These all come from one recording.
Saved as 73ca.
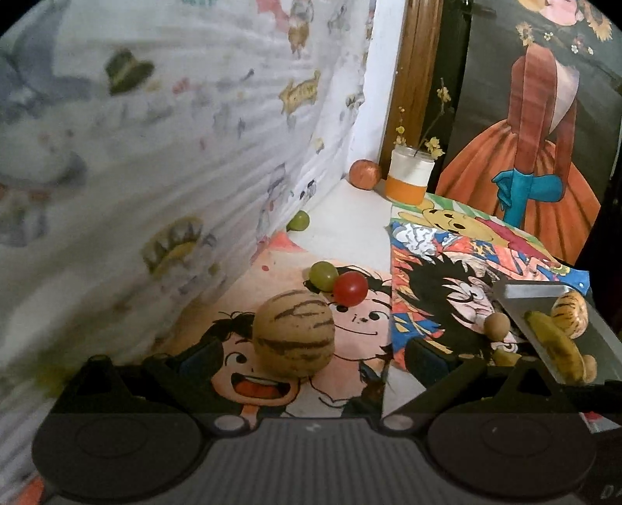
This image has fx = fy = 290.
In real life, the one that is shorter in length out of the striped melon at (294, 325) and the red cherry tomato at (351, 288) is the red cherry tomato.
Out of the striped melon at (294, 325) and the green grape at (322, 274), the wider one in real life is the striped melon.
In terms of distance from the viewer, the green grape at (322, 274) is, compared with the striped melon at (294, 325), farther.
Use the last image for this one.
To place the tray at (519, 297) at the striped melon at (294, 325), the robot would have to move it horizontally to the left in the image.
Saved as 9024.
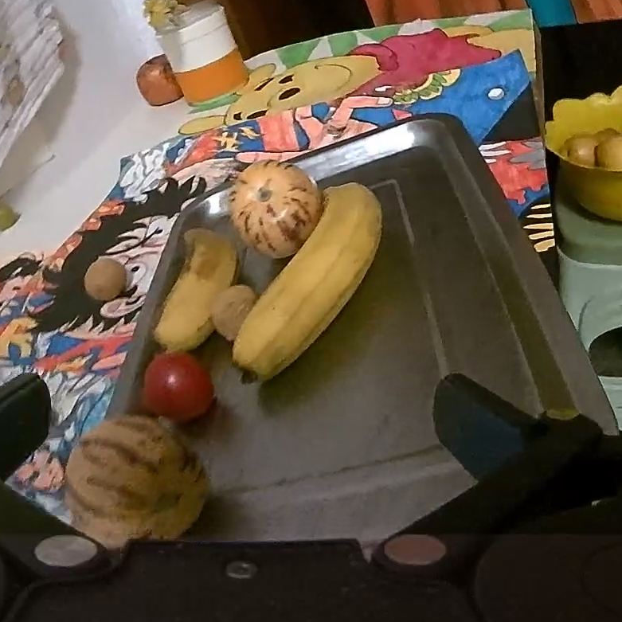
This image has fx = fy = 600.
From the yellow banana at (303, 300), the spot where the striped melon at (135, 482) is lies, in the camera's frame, 2.4 in left, 2.2 in down and 2.8 in back.
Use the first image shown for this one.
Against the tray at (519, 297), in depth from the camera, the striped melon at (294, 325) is closer.
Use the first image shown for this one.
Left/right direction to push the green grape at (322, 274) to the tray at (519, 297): right.
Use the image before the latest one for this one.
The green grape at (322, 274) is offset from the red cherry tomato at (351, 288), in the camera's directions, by 0.9 in left, 0.4 in up and 0.5 in forward.
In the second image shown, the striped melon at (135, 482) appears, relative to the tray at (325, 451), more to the left.
